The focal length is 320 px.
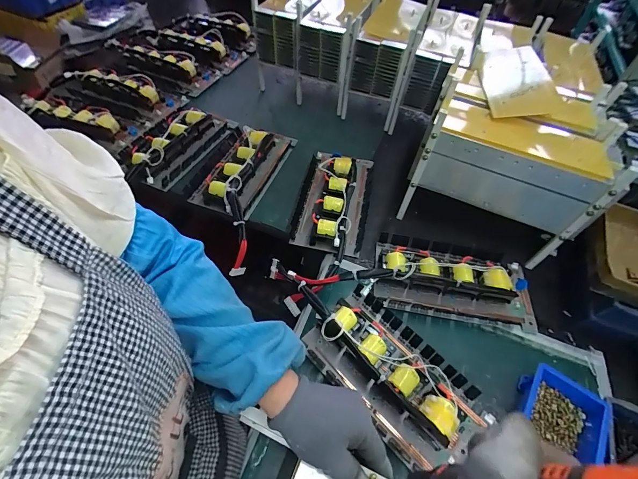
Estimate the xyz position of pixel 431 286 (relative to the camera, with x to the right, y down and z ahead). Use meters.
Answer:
(0.204, 0.085, 0.582)

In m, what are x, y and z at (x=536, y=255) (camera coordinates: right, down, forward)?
(0.428, 0.032, 0.632)

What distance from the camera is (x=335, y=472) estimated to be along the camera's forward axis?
0.29 metres

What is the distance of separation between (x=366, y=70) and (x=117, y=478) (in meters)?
0.86

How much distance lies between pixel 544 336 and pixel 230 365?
1.830ft

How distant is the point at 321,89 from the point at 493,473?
3.228ft

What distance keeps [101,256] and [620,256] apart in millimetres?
754

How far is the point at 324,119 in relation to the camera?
1.09 m

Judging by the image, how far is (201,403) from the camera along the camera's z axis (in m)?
0.35

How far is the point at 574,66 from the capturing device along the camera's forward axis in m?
0.93

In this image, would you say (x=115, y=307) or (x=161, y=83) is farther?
(x=161, y=83)

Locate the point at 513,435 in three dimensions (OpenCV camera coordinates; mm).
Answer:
(83, 84, 138)

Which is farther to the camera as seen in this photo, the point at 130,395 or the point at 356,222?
the point at 356,222

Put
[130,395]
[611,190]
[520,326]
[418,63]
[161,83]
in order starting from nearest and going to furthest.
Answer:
[130,395]
[611,190]
[520,326]
[418,63]
[161,83]

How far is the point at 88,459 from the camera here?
16.2cm

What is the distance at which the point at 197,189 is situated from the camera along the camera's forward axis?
26.50 inches

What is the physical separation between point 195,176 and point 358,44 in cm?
49.5

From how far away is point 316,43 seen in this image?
0.75m

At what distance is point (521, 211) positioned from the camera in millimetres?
590

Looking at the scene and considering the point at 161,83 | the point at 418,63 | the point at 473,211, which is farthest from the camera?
the point at 161,83

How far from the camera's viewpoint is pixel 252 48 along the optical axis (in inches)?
43.08

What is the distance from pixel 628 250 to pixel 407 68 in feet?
1.88

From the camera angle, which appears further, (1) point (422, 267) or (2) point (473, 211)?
(2) point (473, 211)
